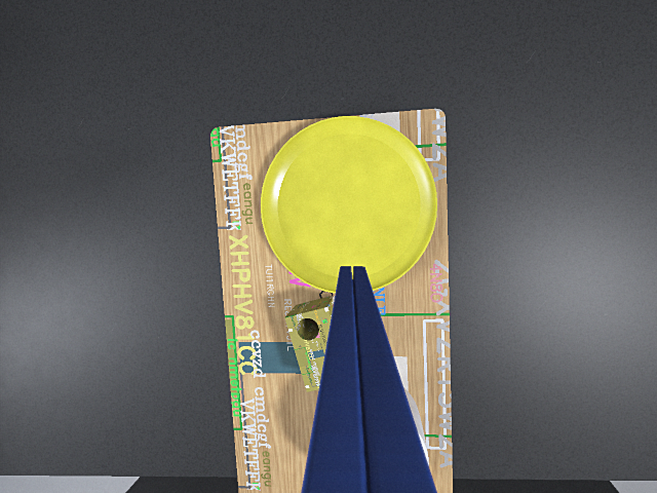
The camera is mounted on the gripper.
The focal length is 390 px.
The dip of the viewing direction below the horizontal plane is 80°.
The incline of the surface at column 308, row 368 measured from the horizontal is 0°.
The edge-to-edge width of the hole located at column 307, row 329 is 2 centimeters.
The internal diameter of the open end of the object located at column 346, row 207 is 18 centimeters.
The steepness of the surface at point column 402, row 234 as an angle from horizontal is 0°.
